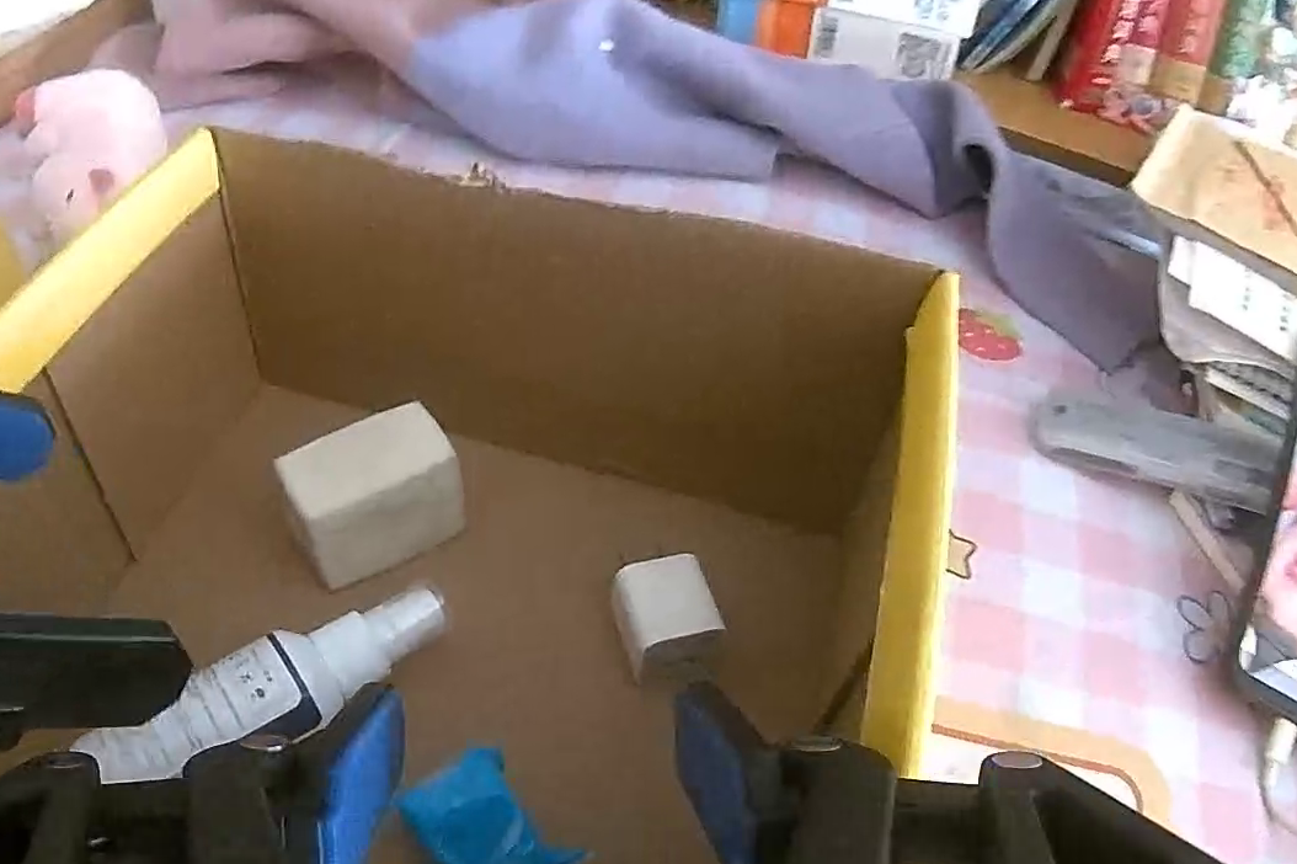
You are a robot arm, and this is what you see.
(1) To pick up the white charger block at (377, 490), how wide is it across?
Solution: 2.1 inches
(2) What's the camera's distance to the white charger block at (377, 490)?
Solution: 10.8 inches
